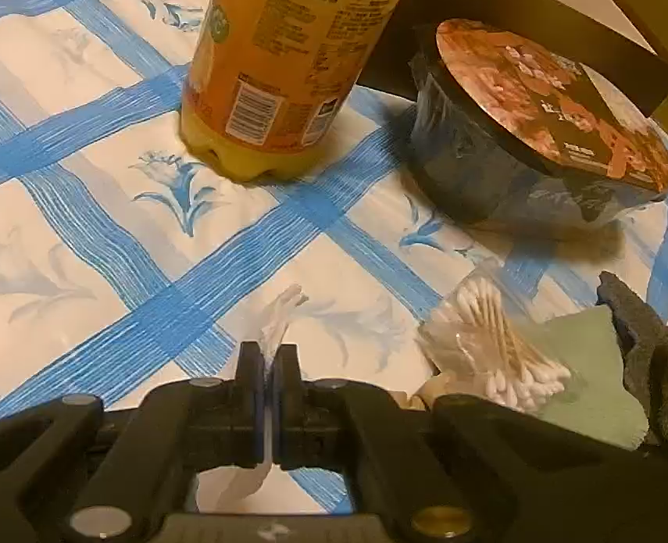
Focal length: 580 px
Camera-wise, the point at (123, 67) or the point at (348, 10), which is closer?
The point at (348, 10)
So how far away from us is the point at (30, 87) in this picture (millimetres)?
276 millimeters
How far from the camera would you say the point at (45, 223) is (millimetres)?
239 millimeters
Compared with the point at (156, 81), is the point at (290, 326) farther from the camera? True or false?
False
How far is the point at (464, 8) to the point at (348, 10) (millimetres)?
153 millimeters
